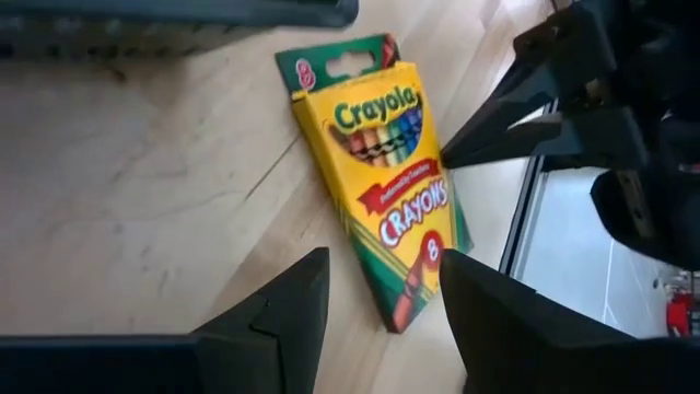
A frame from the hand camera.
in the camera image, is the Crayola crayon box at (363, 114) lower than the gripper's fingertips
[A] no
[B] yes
A
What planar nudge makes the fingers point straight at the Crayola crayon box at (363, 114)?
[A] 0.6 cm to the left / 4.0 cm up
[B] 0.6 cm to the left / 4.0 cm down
A
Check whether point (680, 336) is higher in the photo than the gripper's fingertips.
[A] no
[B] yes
A
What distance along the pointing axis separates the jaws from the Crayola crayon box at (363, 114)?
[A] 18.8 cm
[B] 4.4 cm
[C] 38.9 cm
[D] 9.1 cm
B
